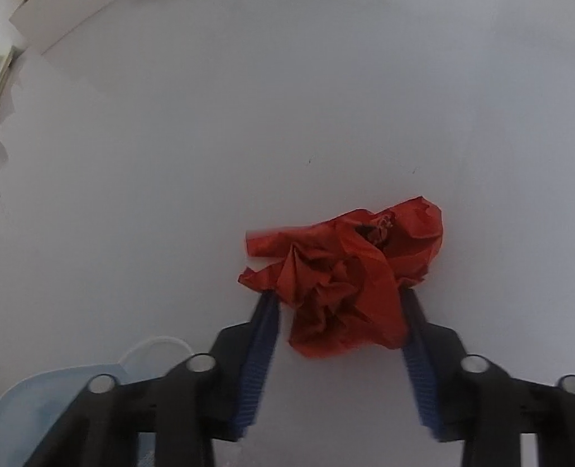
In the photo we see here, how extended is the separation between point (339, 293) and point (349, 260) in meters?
0.010

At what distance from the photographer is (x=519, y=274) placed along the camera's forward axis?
11.6 cm

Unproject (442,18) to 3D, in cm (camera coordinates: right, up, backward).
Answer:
(9.4, 13.5, -16.9)

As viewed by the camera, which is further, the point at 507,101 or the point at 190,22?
the point at 190,22

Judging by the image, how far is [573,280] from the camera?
107 mm

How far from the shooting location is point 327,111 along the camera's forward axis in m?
0.168

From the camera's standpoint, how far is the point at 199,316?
153mm

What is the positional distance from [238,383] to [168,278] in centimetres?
9.7

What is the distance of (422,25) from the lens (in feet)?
0.561

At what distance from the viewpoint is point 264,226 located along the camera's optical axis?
0.157m

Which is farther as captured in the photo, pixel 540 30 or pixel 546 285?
pixel 540 30

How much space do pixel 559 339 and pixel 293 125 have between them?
0.529ft

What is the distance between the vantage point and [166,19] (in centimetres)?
25.6

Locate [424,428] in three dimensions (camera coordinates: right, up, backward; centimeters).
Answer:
(5.0, -7.7, -11.0)

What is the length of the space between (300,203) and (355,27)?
0.407 feet

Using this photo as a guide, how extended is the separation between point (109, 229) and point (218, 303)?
9.1 cm

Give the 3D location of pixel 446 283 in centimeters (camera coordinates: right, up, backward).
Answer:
(6.2, -2.0, -12.5)

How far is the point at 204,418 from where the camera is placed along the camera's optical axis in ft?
0.226

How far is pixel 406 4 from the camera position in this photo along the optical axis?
18.1 centimetres

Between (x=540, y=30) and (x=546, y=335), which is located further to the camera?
(x=540, y=30)

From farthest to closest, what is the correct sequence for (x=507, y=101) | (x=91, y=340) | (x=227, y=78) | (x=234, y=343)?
(x=227, y=78)
(x=91, y=340)
(x=507, y=101)
(x=234, y=343)

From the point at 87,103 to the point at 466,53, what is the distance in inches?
11.46

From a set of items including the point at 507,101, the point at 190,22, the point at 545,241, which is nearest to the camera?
the point at 545,241
